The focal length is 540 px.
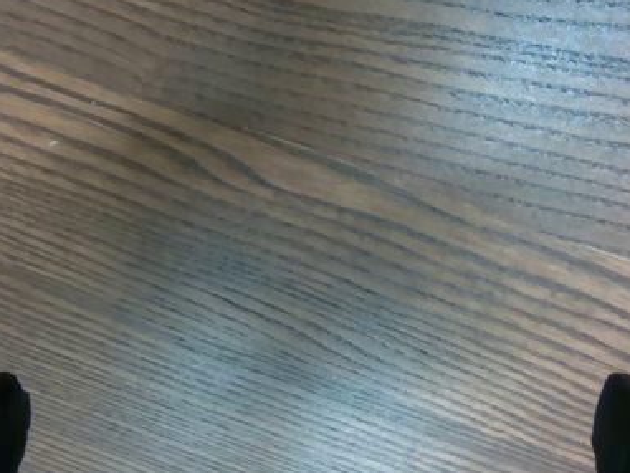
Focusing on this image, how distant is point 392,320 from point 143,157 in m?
0.098

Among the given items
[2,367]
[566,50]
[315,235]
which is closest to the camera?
[566,50]

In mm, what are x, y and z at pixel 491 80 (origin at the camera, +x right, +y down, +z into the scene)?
(51, -45, 154)

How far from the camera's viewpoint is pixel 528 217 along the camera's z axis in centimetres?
16.5

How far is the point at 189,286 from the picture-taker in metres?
0.185

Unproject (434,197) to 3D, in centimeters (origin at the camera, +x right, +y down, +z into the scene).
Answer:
(3.7, -1.2, 16.7)

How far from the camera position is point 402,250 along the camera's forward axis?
17.3 centimetres

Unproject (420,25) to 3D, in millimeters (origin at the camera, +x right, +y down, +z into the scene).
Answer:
(30, -60, 152)

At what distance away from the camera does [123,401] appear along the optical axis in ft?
0.664

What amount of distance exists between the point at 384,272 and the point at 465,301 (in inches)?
1.10

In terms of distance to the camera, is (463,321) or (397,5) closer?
(397,5)

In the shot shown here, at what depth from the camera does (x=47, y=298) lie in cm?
19.2

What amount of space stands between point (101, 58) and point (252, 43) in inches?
1.90

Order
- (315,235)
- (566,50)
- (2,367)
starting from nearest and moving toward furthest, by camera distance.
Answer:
(566,50), (315,235), (2,367)

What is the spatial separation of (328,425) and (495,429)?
0.058 metres

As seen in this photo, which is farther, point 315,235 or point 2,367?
point 2,367

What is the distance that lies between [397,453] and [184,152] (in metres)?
0.129

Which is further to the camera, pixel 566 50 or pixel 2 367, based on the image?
pixel 2 367

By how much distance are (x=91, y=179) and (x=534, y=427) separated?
172 millimetres

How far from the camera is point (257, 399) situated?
0.641 feet

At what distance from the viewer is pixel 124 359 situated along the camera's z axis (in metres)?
0.197

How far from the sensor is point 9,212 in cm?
18.3

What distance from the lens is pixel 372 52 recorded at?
0.155m
